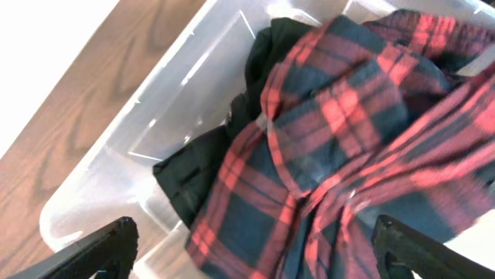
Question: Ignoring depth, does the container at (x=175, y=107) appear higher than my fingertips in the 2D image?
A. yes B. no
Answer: A

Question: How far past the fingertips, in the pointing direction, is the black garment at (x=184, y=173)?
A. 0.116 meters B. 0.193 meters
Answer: B

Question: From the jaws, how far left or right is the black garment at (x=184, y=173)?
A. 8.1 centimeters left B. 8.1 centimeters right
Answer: A

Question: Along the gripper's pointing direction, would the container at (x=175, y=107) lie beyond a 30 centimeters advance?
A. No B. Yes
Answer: A

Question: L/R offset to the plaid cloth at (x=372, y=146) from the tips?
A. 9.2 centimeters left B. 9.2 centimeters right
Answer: B

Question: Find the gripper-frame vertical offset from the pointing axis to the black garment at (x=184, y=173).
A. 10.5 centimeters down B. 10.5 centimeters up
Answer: A

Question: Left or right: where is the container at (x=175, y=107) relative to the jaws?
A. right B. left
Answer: B

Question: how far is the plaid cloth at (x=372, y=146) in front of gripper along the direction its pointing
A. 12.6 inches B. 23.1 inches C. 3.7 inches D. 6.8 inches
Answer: C

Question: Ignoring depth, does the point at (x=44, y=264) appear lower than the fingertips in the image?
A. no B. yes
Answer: B

